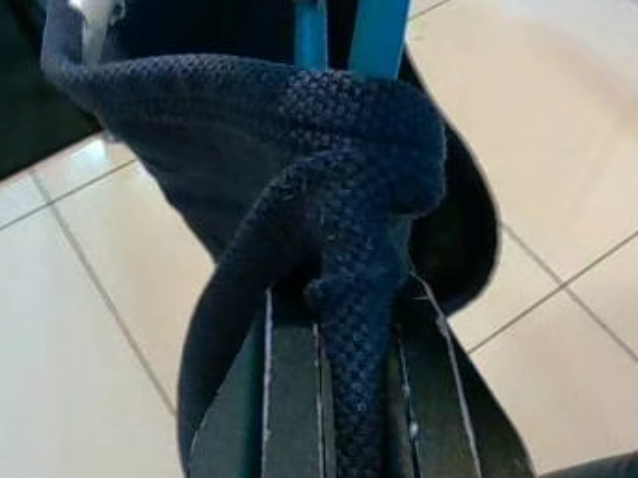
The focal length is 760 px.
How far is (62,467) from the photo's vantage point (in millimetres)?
920

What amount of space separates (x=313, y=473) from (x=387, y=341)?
0.72 inches

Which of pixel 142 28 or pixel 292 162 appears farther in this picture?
pixel 142 28

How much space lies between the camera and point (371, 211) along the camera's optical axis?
0.272 ft

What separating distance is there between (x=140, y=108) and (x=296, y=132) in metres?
0.045

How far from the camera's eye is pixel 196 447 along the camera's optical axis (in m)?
0.074

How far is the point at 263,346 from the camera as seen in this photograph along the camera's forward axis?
0.080 m

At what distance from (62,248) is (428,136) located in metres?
1.054

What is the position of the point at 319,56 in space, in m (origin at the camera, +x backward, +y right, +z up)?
(-0.102, 0.000, 0.025)

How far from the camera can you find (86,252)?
1.061 meters

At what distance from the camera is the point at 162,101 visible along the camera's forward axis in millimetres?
115

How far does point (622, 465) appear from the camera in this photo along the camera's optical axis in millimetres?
459

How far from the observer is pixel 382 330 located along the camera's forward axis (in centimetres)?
8.0

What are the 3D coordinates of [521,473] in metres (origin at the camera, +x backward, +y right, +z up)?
(-0.071, 0.018, -0.021)

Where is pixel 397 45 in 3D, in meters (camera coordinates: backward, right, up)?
(-0.093, 0.010, 0.024)

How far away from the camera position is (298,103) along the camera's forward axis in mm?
89

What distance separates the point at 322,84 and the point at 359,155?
11 millimetres

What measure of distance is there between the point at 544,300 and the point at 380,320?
103.9 centimetres
